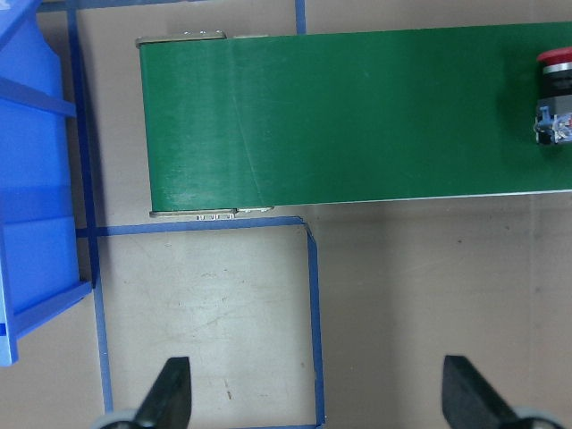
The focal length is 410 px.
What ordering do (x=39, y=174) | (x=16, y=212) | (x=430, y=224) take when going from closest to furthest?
(x=16, y=212) < (x=39, y=174) < (x=430, y=224)

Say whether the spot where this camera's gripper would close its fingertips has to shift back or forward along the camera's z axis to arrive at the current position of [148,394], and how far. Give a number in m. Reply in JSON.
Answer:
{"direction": "back", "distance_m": 0.042}

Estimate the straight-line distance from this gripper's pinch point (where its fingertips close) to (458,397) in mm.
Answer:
50

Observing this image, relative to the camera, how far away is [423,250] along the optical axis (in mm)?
452

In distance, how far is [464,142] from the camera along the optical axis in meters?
0.374

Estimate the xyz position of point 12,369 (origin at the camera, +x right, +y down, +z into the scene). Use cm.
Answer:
(-31.4, 17.4, 46.8)

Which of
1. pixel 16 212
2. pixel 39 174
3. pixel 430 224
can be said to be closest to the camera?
pixel 16 212

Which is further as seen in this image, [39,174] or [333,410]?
[333,410]

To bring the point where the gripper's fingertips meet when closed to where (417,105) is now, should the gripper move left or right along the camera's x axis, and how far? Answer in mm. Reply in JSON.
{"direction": "right", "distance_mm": 104}

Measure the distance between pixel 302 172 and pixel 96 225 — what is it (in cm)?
24.1

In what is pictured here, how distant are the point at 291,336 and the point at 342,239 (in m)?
0.123

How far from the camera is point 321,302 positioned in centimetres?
45.8

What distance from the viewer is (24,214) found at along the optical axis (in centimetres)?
36.3

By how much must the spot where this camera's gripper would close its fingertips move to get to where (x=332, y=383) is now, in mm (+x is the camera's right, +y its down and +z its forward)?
(37, 131, 306)

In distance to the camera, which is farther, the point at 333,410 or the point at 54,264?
the point at 333,410

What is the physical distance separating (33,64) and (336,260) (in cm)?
35.2

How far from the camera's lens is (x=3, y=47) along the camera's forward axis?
0.327 m

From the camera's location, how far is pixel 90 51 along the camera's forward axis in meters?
0.436

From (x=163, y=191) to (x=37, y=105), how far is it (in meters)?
0.136

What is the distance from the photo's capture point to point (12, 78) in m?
0.349

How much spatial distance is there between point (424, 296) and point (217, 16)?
37.2cm

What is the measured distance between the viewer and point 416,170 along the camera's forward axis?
37.6 centimetres

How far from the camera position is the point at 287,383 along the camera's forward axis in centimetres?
46.7

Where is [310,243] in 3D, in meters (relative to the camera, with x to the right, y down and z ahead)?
(0.024, 0.030, 0.453)

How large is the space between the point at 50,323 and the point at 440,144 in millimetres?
452

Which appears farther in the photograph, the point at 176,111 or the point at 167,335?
the point at 167,335

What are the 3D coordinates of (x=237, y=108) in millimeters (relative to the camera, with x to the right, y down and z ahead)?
(-46, -97, 373)
